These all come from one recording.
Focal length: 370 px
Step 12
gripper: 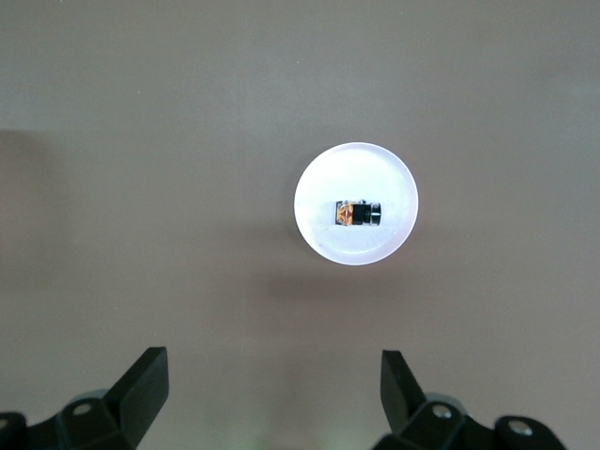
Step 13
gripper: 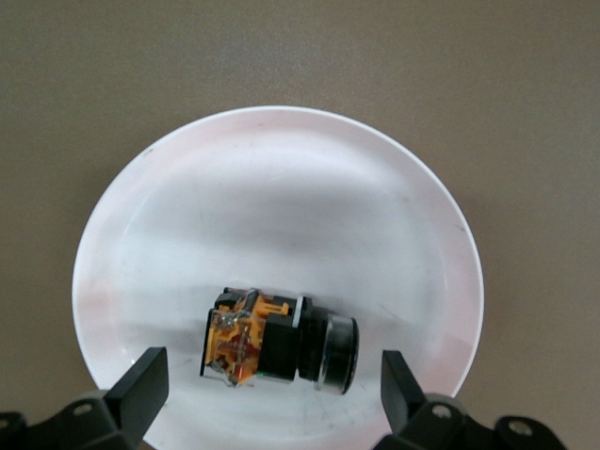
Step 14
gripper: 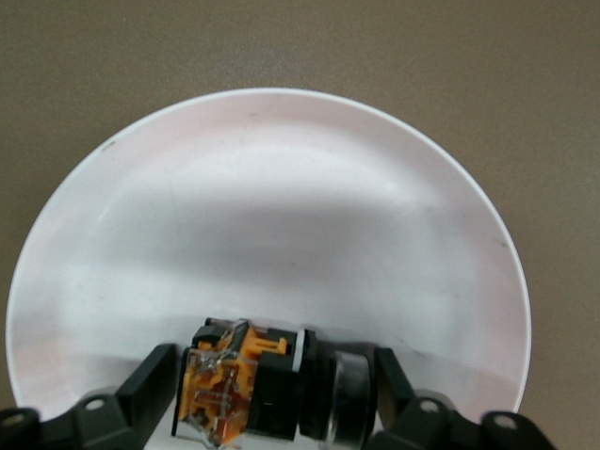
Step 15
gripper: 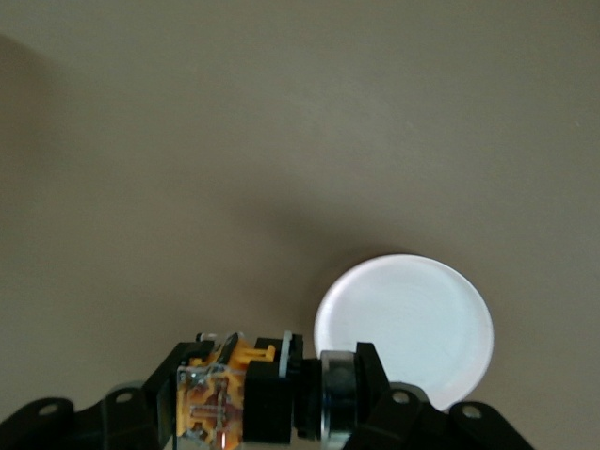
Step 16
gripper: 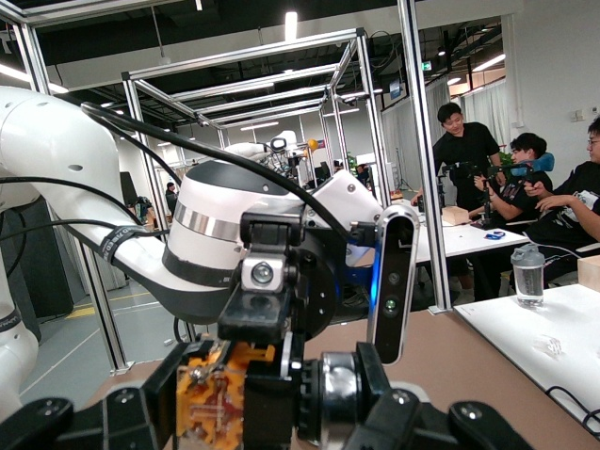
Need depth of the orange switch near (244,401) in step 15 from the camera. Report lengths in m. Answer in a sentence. The distance from the camera to the orange switch near (244,401) in step 15 is 0.119 meters.
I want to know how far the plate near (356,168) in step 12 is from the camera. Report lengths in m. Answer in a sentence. The picture puts the plate near (356,168) in step 12 at a depth of 0.550 meters.
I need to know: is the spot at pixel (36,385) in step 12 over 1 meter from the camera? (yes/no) no
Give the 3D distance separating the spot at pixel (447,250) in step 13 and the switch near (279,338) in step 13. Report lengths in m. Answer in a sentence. Measured in 3D, the distance from the spot at pixel (447,250) in step 13 to the switch near (279,338) in step 13 is 0.085 meters.
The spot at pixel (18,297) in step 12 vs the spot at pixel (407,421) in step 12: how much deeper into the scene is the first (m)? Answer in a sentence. The spot at pixel (18,297) in step 12 sits deeper in the scene than the spot at pixel (407,421) in step 12, by 0.490 meters.
